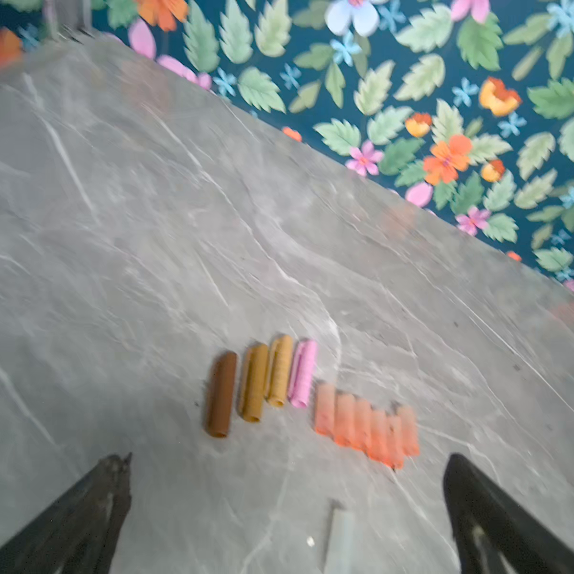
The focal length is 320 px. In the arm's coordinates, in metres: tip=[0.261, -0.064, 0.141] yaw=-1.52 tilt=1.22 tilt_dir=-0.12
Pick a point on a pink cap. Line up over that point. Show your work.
Pink cap: pixel (303, 357)
Where the gripper would land: (194, 527)
Gap right in the picture: about 0.068 m
Gap up in the picture: about 0.114 m
Picture right, in the arm's axes = (cos(yaw), sin(yaw)) = (cos(-1.52), sin(-1.52)) = (0.051, -0.999)
Picture up, in the arm's axes = (-sin(yaw), cos(yaw)) = (0.999, 0.051)
Move = gap right * picture right + gap up * picture up = 0.068 * (0.051, -0.999) + 0.114 * (0.999, 0.051) = (0.117, -0.062) m
New position = tip + move = (0.261, -0.064) + (0.117, -0.062) = (0.378, -0.126) m
Distance to move = sqrt(0.117^2 + (-0.062)^2) = 0.132 m
Lined up before the move (within 0.02 m)? 0.132 >= 0.02, so no
